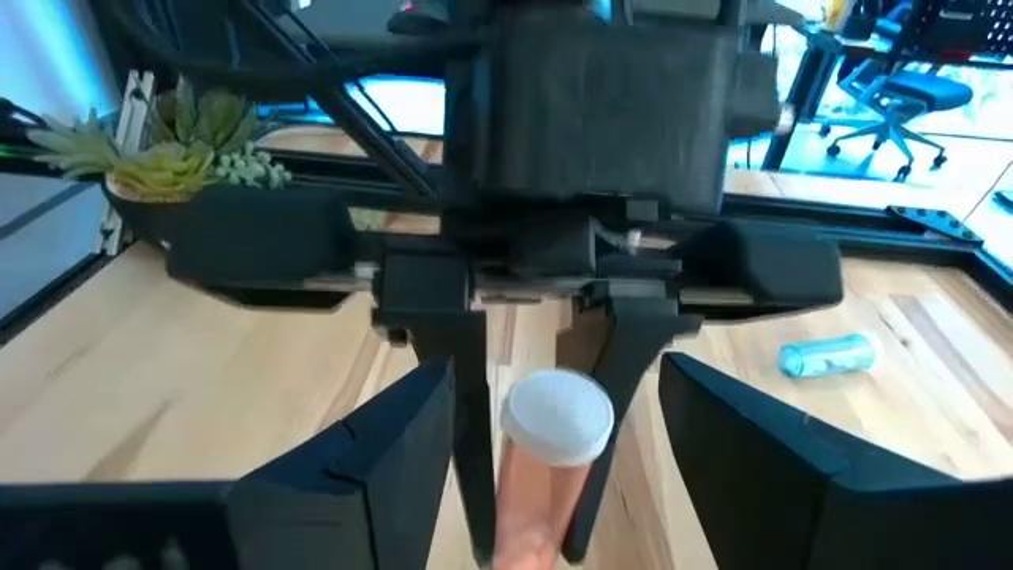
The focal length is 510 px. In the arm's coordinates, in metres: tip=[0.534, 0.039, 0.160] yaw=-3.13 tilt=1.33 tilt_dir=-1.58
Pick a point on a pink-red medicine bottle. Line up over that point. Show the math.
Pink-red medicine bottle: pixel (535, 516)
Going straight down, the gripper lands at: (553, 445)
Offset right in the picture ≈ -0.001 m
Offset up in the picture ≈ 0.001 m
Picture right, in the arm's axes = (cos(yaw), sin(yaw)) = (cos(-3.13), sin(-3.13)) = (-1.000, -0.012)
Picture up, in the arm's axes = (-sin(yaw), cos(yaw)) = (0.012, -1.000)
Move = offset right * picture right + offset up * picture up = -0.001 * (-1.000, -0.012) + 0.001 * (0.012, -1.000) = (0.001, -0.001) m
Goal = tip + move = (0.534, 0.039) + (0.001, -0.001) = (0.535, 0.038) m
Length of the move = sqrt(0.001^2 + (-0.001)^2) = 0.001 m
Already lined up (within 0.02 m)? 0.001 < 0.02, so yes
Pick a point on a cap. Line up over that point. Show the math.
Cap: pixel (554, 415)
Going straight down, the gripper lands at: (553, 445)
Offset right in the picture ≈ 0.000 m
Offset up in the picture ≈ 0.005 m
Picture right, in the arm's axes = (cos(yaw), sin(yaw)) = (cos(-3.13), sin(-3.13)) = (-1.000, -0.012)
Picture up, in the arm's axes = (-sin(yaw), cos(yaw)) = (0.012, -1.000)
Move = offset right * picture right + offset up * picture up = 0.000 * (-1.000, -0.012) + 0.005 * (0.012, -1.000) = (0.000, -0.005) m
Goal = tip + move = (0.534, 0.039) + (0.000, -0.005) = (0.534, 0.034) m
Length of the move = sqrt(0.000^2 + (-0.005)^2) = 0.005 m
Already lined up (within 0.02 m)? 0.005 < 0.02, so yes
